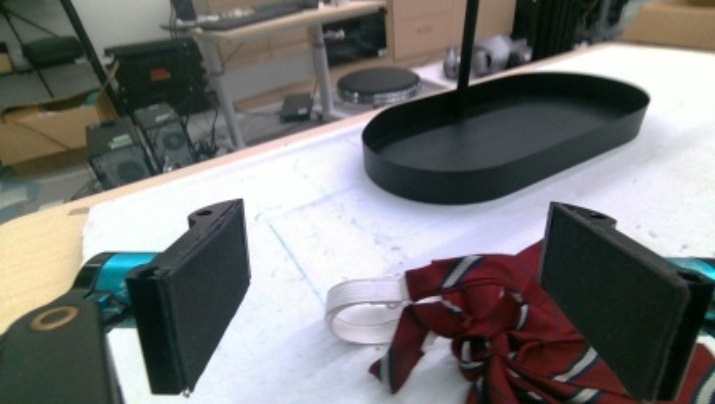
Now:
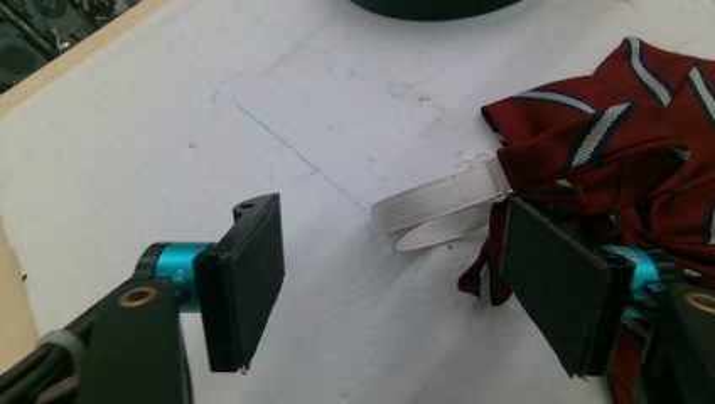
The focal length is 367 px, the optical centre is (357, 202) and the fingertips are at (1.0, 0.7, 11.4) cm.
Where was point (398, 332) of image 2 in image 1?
[318, 399]
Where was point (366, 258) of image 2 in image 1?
[316, 342]
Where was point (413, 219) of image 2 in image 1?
[343, 301]
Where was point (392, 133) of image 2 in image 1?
[366, 265]
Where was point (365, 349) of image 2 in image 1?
out of view
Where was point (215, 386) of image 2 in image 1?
out of view
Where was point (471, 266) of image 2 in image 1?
[382, 357]
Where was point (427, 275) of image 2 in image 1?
[354, 364]
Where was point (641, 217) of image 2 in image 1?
[512, 351]
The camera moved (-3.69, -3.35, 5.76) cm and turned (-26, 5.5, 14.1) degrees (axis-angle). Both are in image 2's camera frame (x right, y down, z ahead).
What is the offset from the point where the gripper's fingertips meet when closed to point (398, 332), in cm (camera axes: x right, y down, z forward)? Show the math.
In image 1: (318, 399)
Lens distortion: small
Without the rotation = (318, 399) rotated by (26, -5.5, -14.1) degrees = (313, 226)
Parallax in y = 226 - 332 = -106 px
Pixels from centre = 226 - 202 = 24 px
Depth = (focal length * move down - pixels from centre * move ahead) / parallax = (367 * (-3.35) - 24 * 5.76) / (-106) = (-1229.45 - 138.24) / (-106) = -1367.69 / (-106) = 12.9 cm
Right of the camera = (x - centre x) * depth / focal length = (398 - 357) * 12.9 / 367 = 1.4 cm
Down from the camera = (y - centre y) * depth / focal length = (332 - 202) * 12.9 / 367 = 4.6 cm
Offset = (right, down, depth) - fingertips = (1.4, 4.6, 12.9) - (1.0, 0.7, 11.4) = (0.4, 3.9, 1.5) cm
Would closing now pinch that exact spot? no
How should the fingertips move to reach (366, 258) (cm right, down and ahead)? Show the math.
In image 1: (316, 342)
Lens distortion: small
Without the rotation = (316, 342) rotated by (26, -5.5, -14.1) degrees = (297, 181)
Parallax in y = 181 - 258 = -77 px
Pixels from centre = 181 - 202 = -21 px
Depth = (focal length * move down - pixels from centre * move ahead) / parallax = (367 * (-3.35) - (-21) * 5.76) / (-77) = (-1229.45 - (-120.96)) / (-77) = -1108.49 / (-77) = 14.4 cm
Right of the camera = (x - centre x) * depth / focal length = (366 - 357) * 14.4 / 367 = 0.4 cm
Down from the camera = (y - centre y) * depth / focal length = (258 - 202) * 14.4 / 367 = 2.2 cm
Offset = (right, down, depth) - fingertips = (0.4, 2.2, 14.4) - (1.0, 0.7, 11.4) = (-0.6, 1.5, 3.0) cm
Would closing now pinch that exact spot? no
